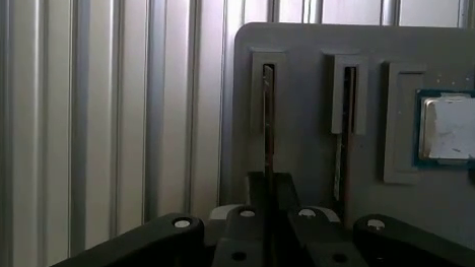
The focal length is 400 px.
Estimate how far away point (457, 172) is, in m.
0.195
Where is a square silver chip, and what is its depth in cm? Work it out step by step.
Location: (454, 127)
Edge pixels: (452, 162), (456, 93)
Span in pixels = √((456 - 452)² + (162 - 93)²) = 69 px
True span ≈ 3.2 cm
Depth = focal length · true span / span in pixels = 400 · 3.2 / 69 = 18.6 cm
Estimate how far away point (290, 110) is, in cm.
19.4
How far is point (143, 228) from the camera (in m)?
0.102
